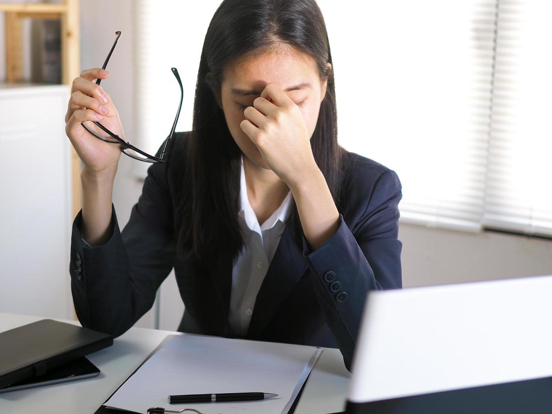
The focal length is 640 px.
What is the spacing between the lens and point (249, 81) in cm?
117

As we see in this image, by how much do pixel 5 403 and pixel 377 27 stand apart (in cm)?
188

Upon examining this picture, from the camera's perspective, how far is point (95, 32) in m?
2.97

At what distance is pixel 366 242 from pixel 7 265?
5.80 feet

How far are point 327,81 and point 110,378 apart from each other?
0.73m

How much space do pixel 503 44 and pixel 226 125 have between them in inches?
46.7

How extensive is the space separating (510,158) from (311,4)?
3.93 ft

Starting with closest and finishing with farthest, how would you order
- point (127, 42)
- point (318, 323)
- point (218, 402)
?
1. point (218, 402)
2. point (318, 323)
3. point (127, 42)

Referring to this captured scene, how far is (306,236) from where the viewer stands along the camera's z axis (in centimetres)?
109

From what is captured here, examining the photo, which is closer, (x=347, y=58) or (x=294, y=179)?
(x=294, y=179)

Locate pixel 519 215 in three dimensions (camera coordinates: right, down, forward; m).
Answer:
(0.84, 0.03, 2.22)

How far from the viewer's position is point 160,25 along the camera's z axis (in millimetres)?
2792

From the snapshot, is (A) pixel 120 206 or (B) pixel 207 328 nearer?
(B) pixel 207 328

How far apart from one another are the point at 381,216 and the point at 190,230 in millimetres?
413

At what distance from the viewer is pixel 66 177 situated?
8.85 ft

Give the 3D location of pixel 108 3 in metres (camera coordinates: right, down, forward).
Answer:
(-0.77, -0.93, 2.89)

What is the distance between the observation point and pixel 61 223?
8.91 ft

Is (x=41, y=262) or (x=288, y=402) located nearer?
(x=288, y=402)

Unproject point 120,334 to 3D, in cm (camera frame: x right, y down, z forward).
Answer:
(-30, 24, 121)

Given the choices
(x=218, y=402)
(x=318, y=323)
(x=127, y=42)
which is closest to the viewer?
(x=218, y=402)

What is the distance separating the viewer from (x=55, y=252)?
107 inches

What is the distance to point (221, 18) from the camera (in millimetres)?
1246

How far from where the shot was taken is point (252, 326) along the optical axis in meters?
1.33
